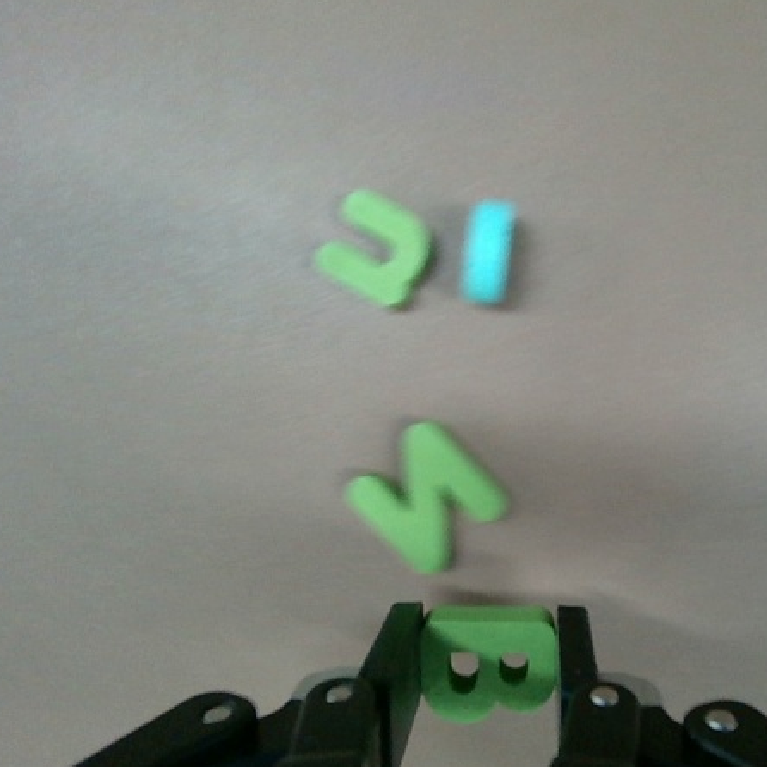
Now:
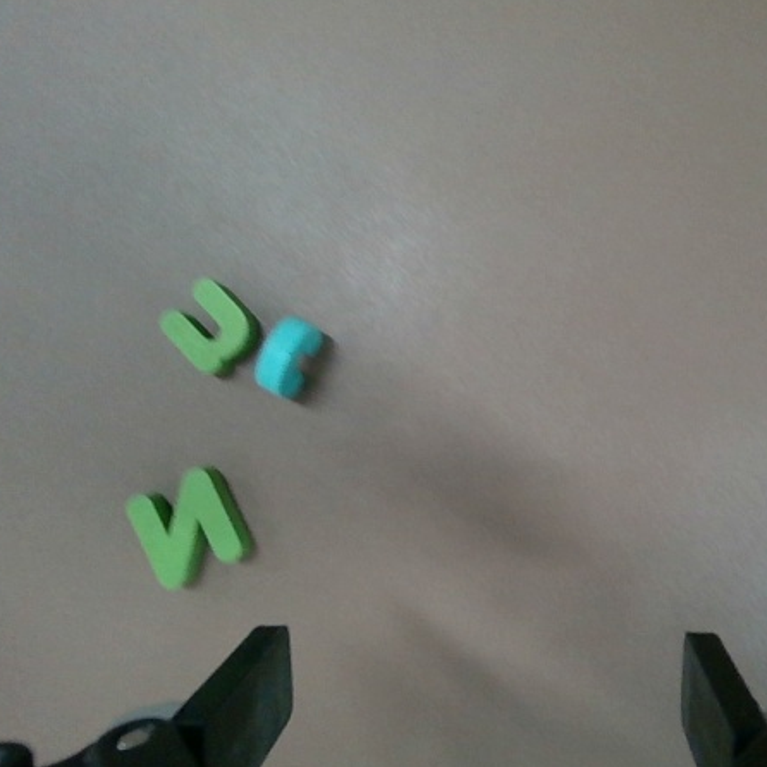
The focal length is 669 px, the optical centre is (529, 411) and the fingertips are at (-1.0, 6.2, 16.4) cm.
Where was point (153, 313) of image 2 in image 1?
[307, 255]
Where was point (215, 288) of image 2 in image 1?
[371, 198]
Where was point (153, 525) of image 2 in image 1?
[388, 507]
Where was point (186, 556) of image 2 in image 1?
[438, 530]
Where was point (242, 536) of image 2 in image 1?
[496, 487]
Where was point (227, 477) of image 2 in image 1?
[454, 427]
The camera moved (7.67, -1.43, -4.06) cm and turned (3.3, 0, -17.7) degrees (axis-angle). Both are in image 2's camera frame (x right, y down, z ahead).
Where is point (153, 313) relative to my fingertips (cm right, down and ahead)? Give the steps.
Same point in image 1: (307, 255)
Lens distortion: small
Without the rotation = (307, 255) rotated by (-3.3, 0, 17.7) degrees = (361, 236)
Shift in x = 361 - 153 = 208 px
Pixels from centre = 361 - 529 = -168 px
Depth = (focal length * move right - pixels from centre * move ahead) / shift = (669 * 7.67 - (-168) * (-4.06)) / 208 = (5131.23 - 682.08) / 208 = 4449.15 / 208 = 21.4 cm
Right of the camera ~ -12.2 cm
Down from the camera ~ -3.2 cm
Offset = (right, down, depth) - fingertips = (-12.2, -3.2, 21.4) - (-1.0, 6.2, 16.4) = (-11.2, -9.4, 5.0) cm
Between the fingers? no
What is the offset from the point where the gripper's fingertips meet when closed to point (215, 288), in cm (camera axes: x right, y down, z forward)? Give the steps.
Same point in image 1: (371, 198)
Lens distortion: small
Without the rotation = (371, 198) rotated by (-3.3, 0, 17.7) degrees = (439, 202)
Shift in x = 439 - 215 = 224 px
Pixels from centre = 439 - 529 = -90 px
Depth = (focal length * move right - pixels from centre * move ahead) / shift = (669 * 7.67 - (-90) * (-4.06)) / 224 = (5131.23 - 365.4) / 224 = 4765.83 / 224 = 21.3 cm
Right of the camera = (x - centre x) * depth / focal length = (215 - 529) * 21.3 / 669 = -10.0 cm
Down from the camera = (y - centre y) * depth / focal length = (288 - 411) * 21.3 / 669 = -3.9 cm
Offset = (right, down, depth) - fingertips = (-10.0, -3.9, 21.3) - (-1.0, 6.2, 16.4) = (-9.0, -10.1, 4.9) cm
Between the fingers? no
